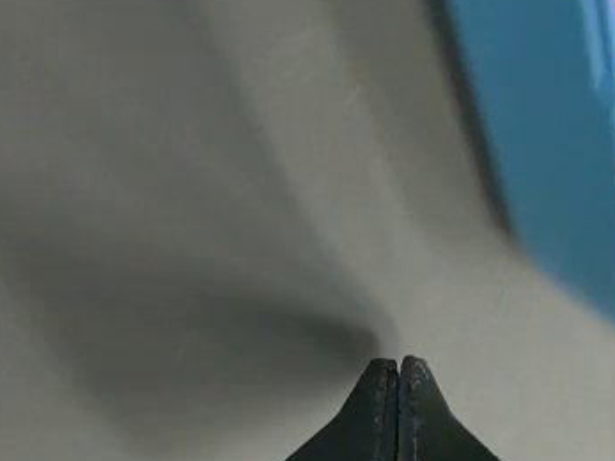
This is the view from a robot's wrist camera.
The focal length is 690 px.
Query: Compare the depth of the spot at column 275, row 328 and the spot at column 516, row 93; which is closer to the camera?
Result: The spot at column 516, row 93.
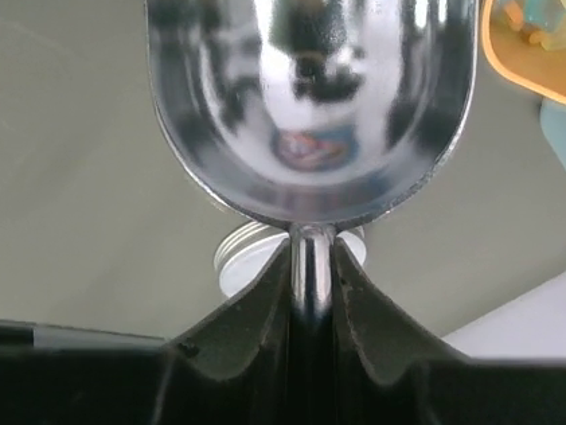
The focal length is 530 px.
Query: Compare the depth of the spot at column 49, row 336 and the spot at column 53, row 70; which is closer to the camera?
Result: The spot at column 53, row 70.
